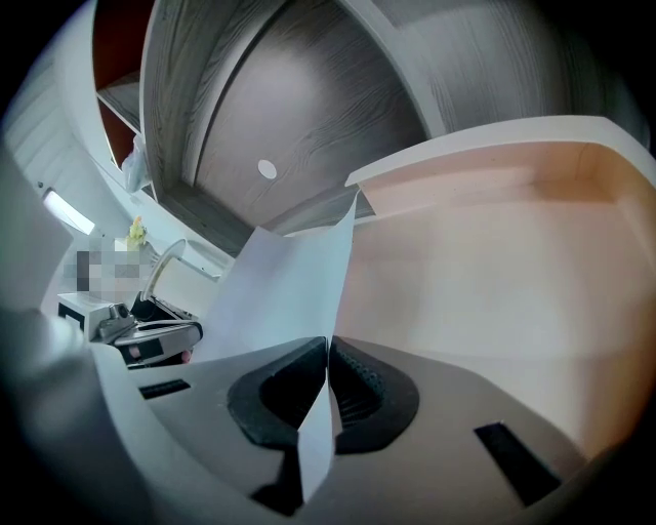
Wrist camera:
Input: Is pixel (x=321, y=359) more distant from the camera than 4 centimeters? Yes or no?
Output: yes
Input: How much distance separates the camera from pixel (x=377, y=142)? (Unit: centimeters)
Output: 19.7 centimeters.
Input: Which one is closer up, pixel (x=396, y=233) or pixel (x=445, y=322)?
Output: Closer: pixel (x=445, y=322)
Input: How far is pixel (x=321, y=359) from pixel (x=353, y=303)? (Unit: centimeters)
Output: Looks like 5.0 centimeters.
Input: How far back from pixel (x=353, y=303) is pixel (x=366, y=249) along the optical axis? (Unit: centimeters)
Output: 2.1 centimeters.
